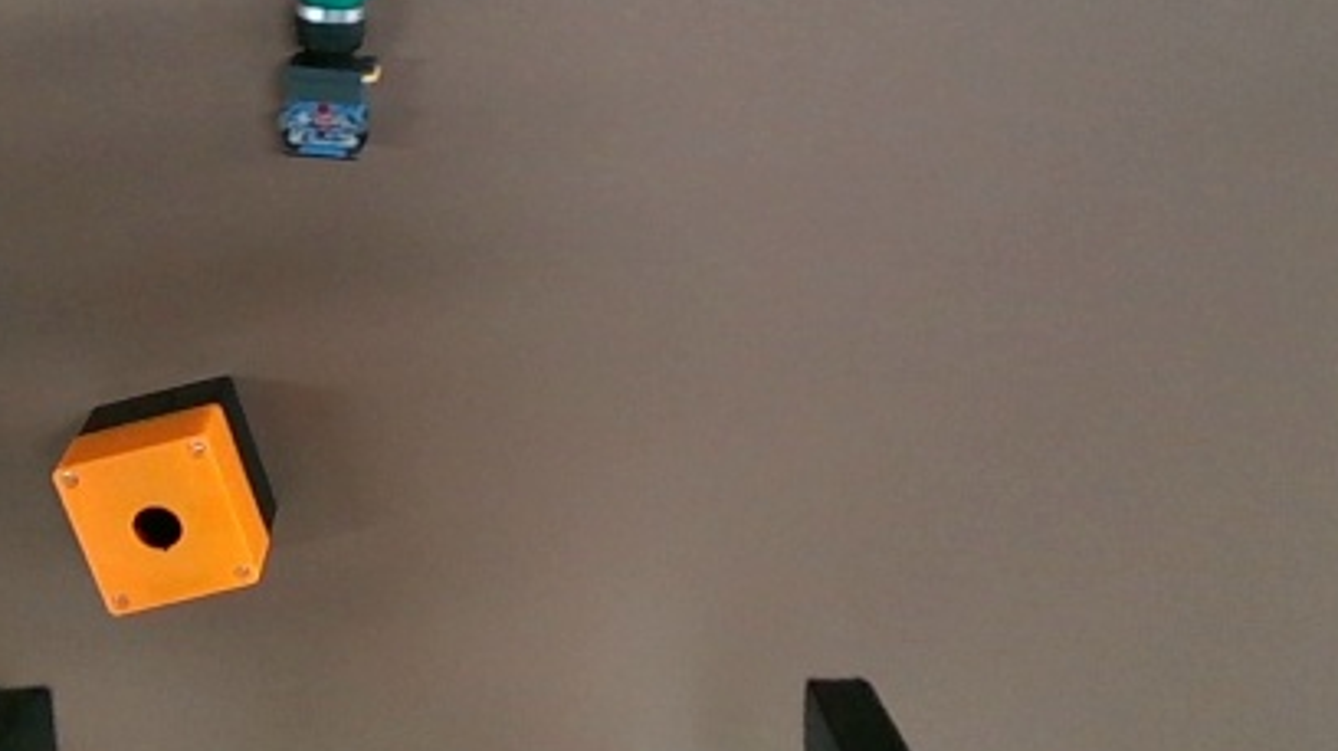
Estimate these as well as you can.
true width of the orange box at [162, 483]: 9 cm
